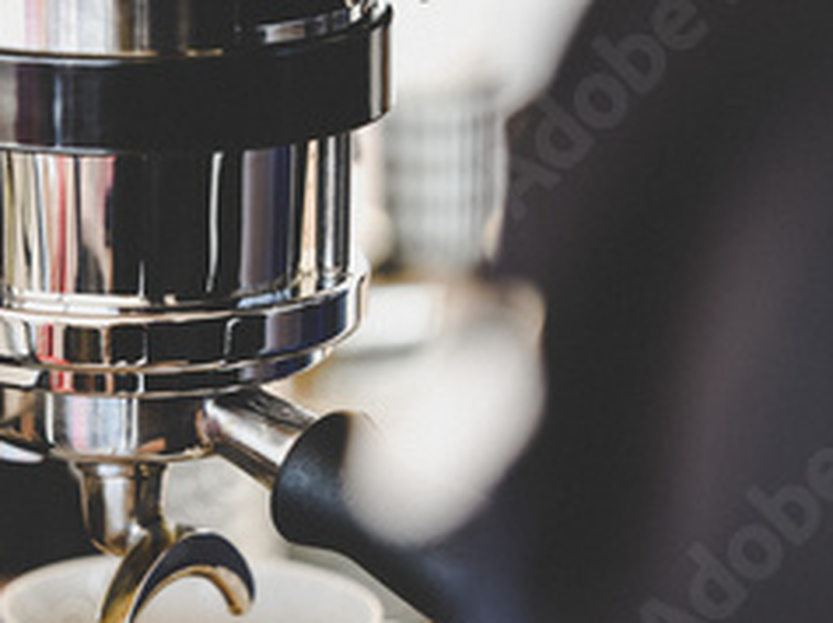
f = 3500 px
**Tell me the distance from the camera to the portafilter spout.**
around 25.7 inches

